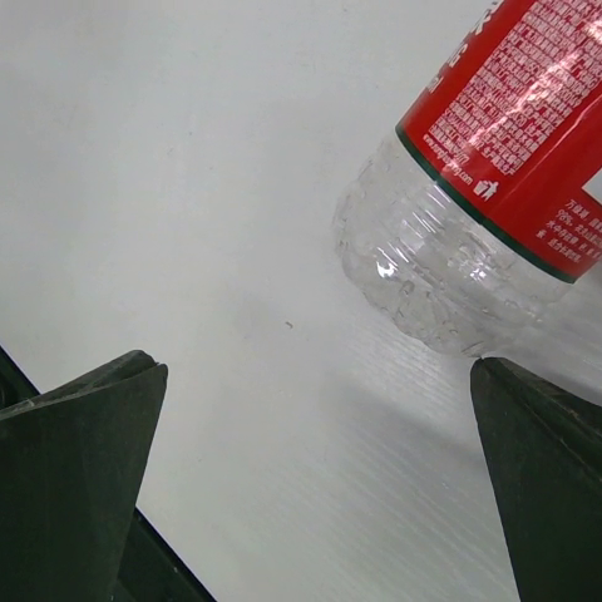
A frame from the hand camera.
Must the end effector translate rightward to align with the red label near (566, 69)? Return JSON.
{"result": true}
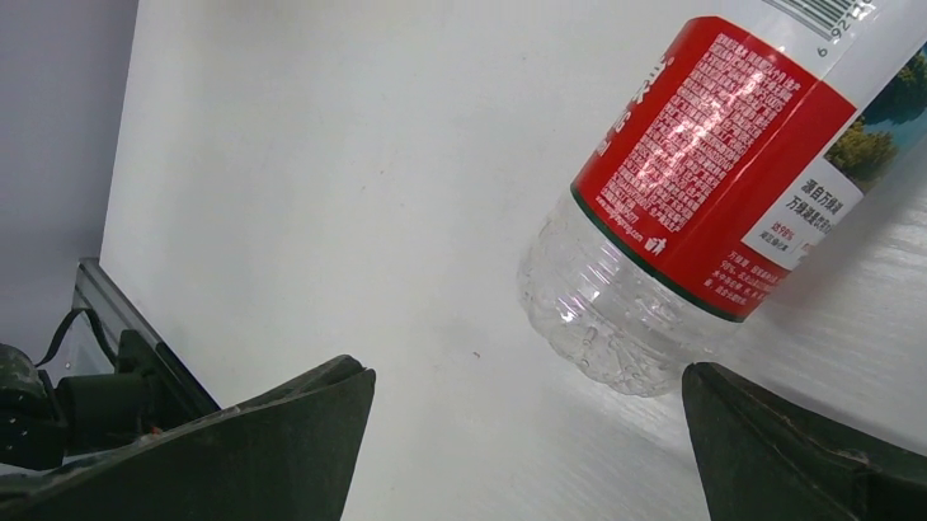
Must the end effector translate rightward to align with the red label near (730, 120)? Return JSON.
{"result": true}
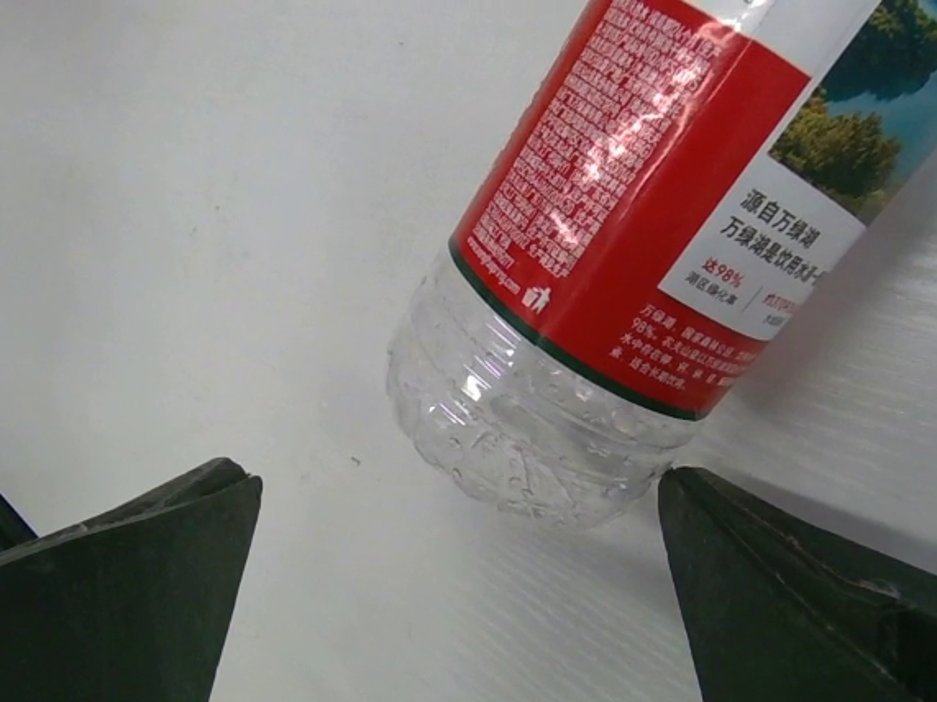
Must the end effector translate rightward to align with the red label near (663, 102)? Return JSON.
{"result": true}
